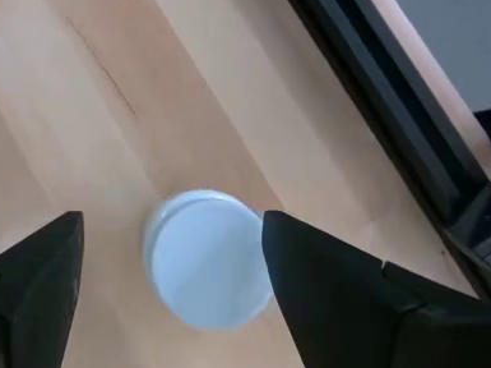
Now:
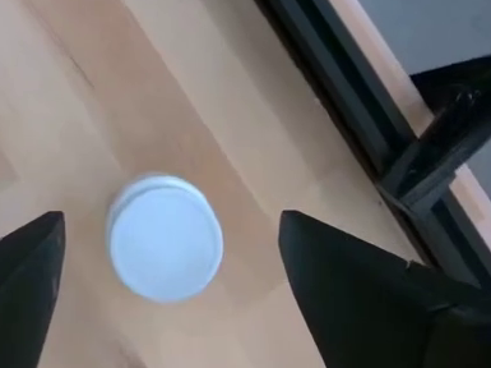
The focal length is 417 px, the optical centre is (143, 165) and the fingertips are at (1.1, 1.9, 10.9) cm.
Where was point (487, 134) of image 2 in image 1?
out of view
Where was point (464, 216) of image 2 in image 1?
out of view
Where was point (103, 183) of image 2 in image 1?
[139, 207]
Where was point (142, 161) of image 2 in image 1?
[180, 188]
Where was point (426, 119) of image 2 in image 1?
out of view
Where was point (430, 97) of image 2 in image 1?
out of view
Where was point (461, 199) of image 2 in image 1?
out of view
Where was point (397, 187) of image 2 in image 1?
[468, 234]
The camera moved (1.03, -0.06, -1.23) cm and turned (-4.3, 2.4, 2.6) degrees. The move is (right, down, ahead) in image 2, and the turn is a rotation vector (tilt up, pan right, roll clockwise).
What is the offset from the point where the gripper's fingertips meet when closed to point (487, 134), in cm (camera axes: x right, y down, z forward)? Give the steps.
Same point in image 1: out of view, so can't triangulate
Estimated depth: about 15.8 cm
Right of the camera: about 13.3 cm
Down from the camera: about -1.2 cm
From the fingertips = (right, down, depth) - fingertips = (13.3, -1.2, 15.8) - (1.1, 1.9, 10.9) = (12.2, -3.1, 4.9) cm
Between the fingers? no
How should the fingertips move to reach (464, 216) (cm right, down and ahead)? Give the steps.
Same point in image 1: out of view, so can't triangulate
Estimated depth: about 18.3 cm
Right of the camera: about 14.3 cm
Down from the camera: about 2.3 cm
From the fingertips = (right, down, depth) - fingertips = (14.3, 2.3, 18.3) - (1.1, 1.9, 10.9) = (13.2, 0.4, 7.4) cm
Between the fingers? no
